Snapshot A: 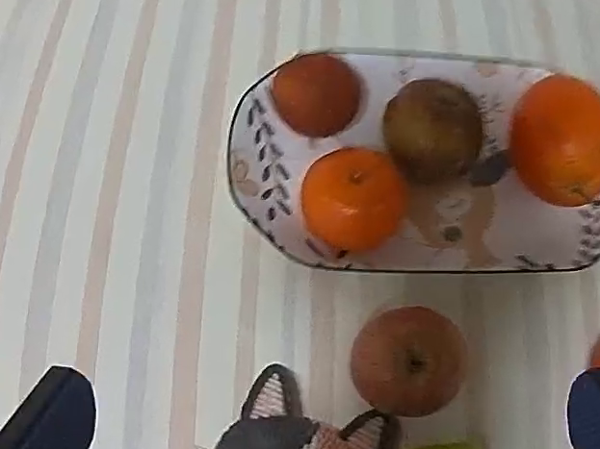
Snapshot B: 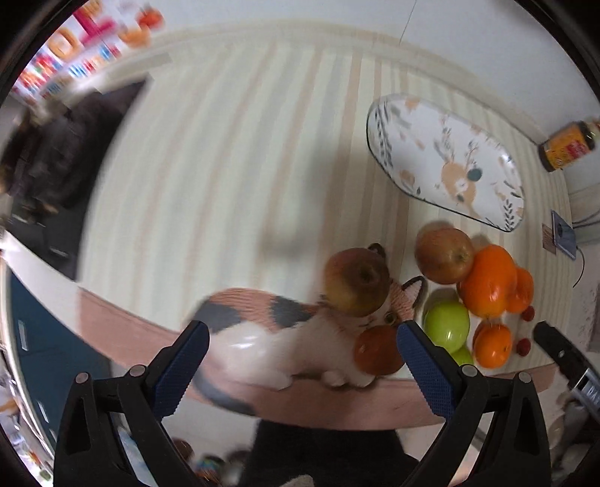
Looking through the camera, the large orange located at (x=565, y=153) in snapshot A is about 331 millimetres away.
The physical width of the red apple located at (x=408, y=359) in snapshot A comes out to 63 millimetres.
